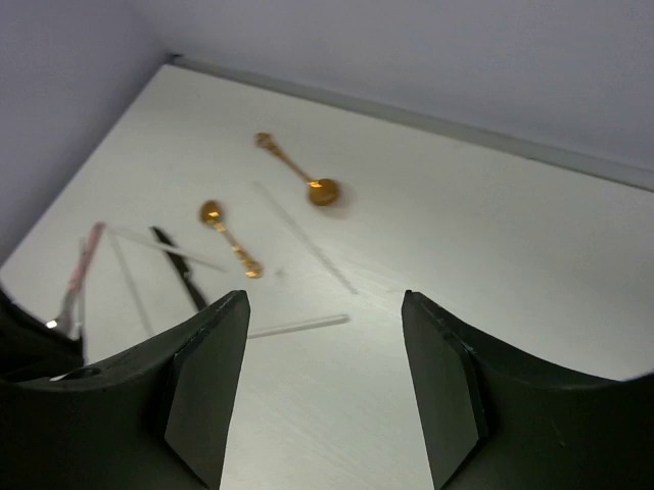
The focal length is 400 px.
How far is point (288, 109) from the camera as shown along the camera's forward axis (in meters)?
0.628

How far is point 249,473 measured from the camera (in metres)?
0.420

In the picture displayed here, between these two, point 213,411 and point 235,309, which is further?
point 235,309

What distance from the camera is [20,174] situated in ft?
2.251

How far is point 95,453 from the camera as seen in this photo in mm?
58

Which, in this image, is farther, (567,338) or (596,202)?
(596,202)

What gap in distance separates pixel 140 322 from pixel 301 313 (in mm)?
234

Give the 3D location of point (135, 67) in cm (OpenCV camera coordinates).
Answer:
(-36.7, -34.2, 77.7)

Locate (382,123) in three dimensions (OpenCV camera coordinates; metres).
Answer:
(0.082, -0.168, 0.560)

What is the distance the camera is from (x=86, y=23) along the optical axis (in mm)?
681

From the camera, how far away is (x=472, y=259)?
0.444 meters

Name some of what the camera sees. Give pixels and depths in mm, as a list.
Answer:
- pink-handled spoon (83, 270): 613 mm

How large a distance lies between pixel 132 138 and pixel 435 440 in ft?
2.482

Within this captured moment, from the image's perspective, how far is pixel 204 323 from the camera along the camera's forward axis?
0.353 ft

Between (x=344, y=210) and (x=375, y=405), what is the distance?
237 millimetres

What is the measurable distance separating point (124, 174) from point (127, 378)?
0.703 meters

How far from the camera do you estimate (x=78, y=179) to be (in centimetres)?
71.7

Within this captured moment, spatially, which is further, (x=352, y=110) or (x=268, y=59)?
(x=268, y=59)
